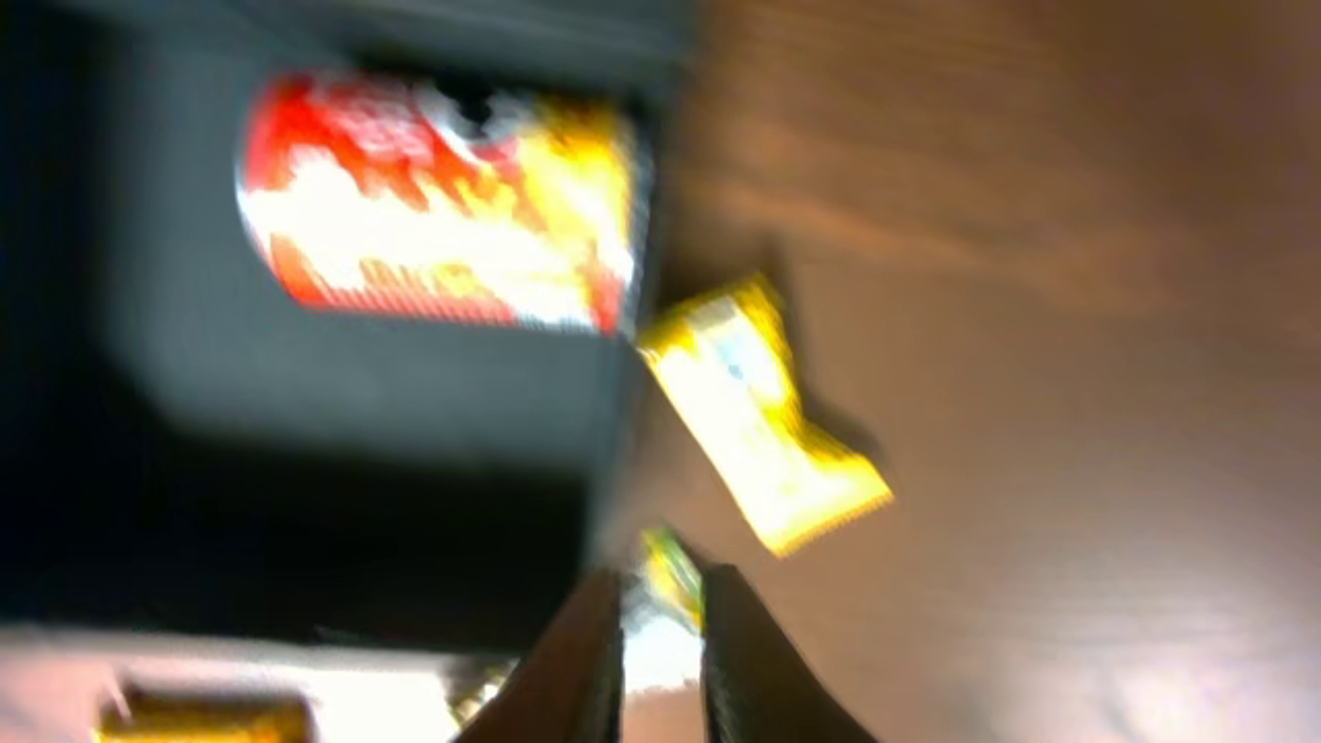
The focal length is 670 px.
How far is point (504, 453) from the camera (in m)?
0.266
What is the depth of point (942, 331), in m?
0.277
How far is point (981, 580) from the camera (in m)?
0.305
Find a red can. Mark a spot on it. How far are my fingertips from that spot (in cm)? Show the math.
Where the fingertips would meet: pixel (653, 614), depth ~ 9.5 cm
Red can: pixel (428, 213), depth ~ 18.0 cm
Forward = object depth - fingertip depth = 18.0 - 9.5 = 8.5 cm
Right of the fingertips ~ -6.1 cm
Down from the fingertips ~ -7.7 cm
Total distance = sqrt(forward**2 + right**2 + down**2) = sqrt(8.5**2 + (-6.1)**2 + (-7.7)**2) = 13.0 cm
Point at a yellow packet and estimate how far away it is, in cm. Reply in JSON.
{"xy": [806, 483], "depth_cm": 26.4}
